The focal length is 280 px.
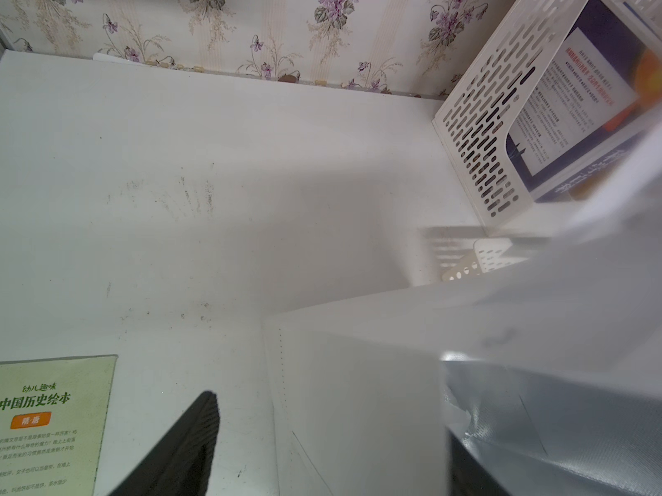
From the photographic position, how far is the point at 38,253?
292 millimetres

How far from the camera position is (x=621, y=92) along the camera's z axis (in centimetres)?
35.0

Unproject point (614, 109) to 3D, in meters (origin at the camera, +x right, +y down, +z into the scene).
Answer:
(0.333, -0.154, 0.356)

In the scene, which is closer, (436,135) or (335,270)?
(335,270)

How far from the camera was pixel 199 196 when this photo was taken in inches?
14.93

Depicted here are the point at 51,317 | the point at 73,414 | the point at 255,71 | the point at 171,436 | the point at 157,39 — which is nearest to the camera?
the point at 171,436

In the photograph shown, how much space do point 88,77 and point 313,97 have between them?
0.375 m

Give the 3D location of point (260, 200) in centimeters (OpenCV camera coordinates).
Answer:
(-10.5, -6.6, 40.5)

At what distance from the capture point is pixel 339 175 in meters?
0.468

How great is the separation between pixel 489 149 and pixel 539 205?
116 millimetres

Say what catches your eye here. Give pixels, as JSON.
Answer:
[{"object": "white side wall", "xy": [354, 385]}]

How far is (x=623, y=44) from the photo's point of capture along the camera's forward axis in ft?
1.147

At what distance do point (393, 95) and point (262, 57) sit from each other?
0.304 metres

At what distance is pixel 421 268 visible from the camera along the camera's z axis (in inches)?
17.12

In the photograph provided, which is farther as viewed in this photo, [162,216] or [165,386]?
[162,216]

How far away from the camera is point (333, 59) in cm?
55.8

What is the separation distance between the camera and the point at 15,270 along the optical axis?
279mm

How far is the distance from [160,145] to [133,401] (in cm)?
32.3
